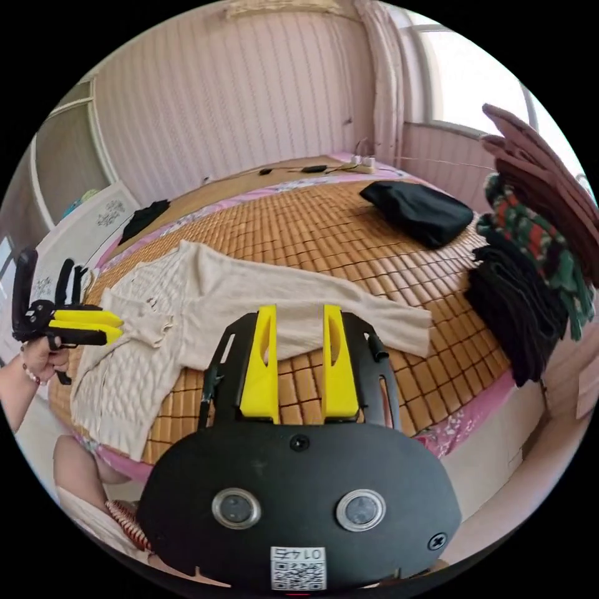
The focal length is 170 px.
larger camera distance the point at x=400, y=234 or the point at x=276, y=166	point at x=276, y=166
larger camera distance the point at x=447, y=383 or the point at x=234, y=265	point at x=234, y=265
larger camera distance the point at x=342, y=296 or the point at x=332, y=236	point at x=332, y=236
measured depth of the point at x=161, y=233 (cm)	76
